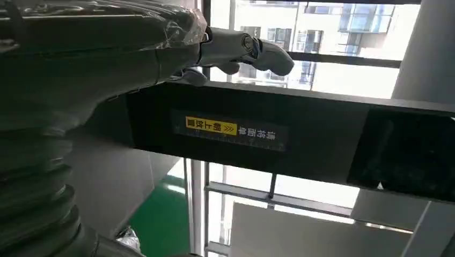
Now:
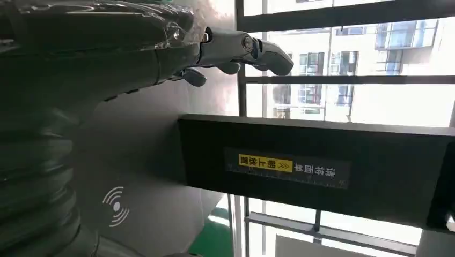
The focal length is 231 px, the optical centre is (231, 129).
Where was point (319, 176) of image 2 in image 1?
[261, 139]
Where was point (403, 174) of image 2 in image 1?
[332, 138]
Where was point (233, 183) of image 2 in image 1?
[181, 146]
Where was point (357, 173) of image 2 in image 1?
[294, 137]
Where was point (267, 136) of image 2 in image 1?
[214, 98]
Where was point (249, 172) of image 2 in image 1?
[196, 135]
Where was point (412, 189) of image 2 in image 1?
[339, 152]
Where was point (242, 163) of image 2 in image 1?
[189, 125]
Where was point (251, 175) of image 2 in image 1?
[198, 137]
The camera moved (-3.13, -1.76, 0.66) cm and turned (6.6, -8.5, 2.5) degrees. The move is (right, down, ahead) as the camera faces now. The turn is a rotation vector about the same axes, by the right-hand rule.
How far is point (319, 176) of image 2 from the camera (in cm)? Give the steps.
Match in image 1: (261, 139)
Lens distortion: small
With the camera's turn undone = (261, 139) rotated by (-6.6, 8.5, -2.5) degrees = (298, 165)
Disparity in x = 298 - 319 = -21 px
Pixels from centre = 298 - 231 = 67 px
Depth = (focal length · move right - pixels from centre · move ahead) / disparity = (231 · (-3.13) - 67 · 0.66) / (-21) = (-723.03 - 44.22) / (-21) = -767.25 / (-21) = 36.5 cm
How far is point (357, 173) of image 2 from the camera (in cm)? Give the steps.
Match in image 1: (294, 137)
Lens distortion: small
With the camera's turn undone = (294, 137) rotated by (-6.6, 8.5, -2.5) degrees = (334, 161)
Disparity in x = 334 - 357 = -23 px
Pixels from centre = 334 - 231 = 103 px
Depth = (focal length · move right - pixels from centre · move ahead) / disparity = (231 · (-3.13) - 103 · 0.66) / (-23) = (-723.03 - 67.98) / (-23) = -791.01 / (-23) = 34.4 cm
